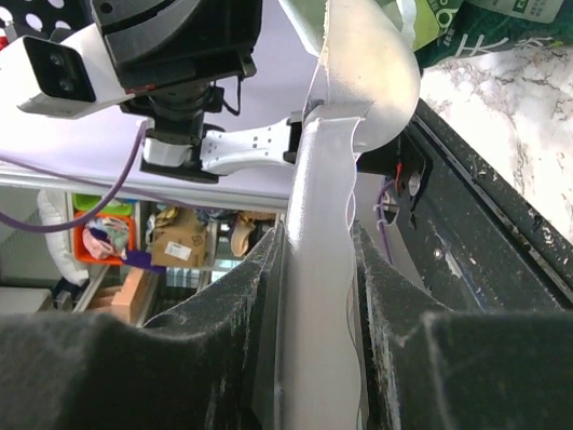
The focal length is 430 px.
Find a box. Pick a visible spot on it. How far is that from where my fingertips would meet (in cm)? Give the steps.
Where the fingertips would meet: pixel (321, 232), depth ≈ 14.9 cm
Box: pixel (180, 238), depth ≈ 242.8 cm
Ahead = object depth − fingertip depth = 242.8 − 14.9 = 227.9 cm
Right of the fingertips ≈ -90.0 cm
Down from the fingertips ≈ 33.6 cm
Straight-line distance = √(ahead² + right² + down²) = √(227.9² + (-90.0)² + 33.6²) = 247.3 cm
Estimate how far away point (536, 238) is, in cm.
29.6
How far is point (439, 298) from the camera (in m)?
0.420
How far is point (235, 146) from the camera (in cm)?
60.9
